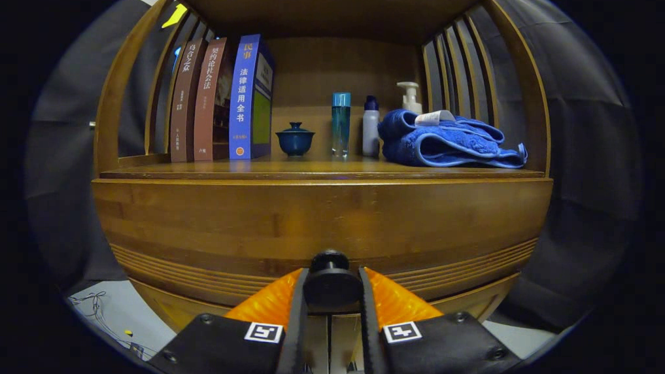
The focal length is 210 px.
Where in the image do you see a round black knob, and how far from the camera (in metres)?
[331,284], 0.118 metres

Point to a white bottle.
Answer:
(371, 127)

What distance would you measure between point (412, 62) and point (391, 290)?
59.6 centimetres

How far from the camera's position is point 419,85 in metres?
0.467

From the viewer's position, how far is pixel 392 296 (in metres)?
0.100

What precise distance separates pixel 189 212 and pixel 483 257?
11.18 inches

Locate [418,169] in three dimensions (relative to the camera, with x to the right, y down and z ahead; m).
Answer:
(0.078, -0.018, 0.182)

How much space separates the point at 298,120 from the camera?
470 millimetres

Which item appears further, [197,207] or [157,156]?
[157,156]

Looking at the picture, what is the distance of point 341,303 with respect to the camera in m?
0.119

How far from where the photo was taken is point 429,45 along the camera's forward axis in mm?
400

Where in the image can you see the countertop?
[305, 169]

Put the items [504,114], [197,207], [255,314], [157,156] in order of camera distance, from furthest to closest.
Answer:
[504,114], [157,156], [197,207], [255,314]

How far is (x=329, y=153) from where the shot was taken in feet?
1.585

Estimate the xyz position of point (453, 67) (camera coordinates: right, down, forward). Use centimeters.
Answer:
(24.8, -28.3, 32.2)

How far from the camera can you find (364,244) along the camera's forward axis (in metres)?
0.159

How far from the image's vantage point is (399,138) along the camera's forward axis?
0.249 meters

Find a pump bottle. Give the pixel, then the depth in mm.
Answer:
(410, 97), 390 mm

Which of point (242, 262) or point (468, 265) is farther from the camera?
point (468, 265)

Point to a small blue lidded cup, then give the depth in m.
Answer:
(295, 139), 0.371 m

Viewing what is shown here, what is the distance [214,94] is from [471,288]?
1.580ft

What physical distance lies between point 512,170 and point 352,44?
1.624 feet

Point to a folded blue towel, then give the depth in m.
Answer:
(446, 140), 0.196 m
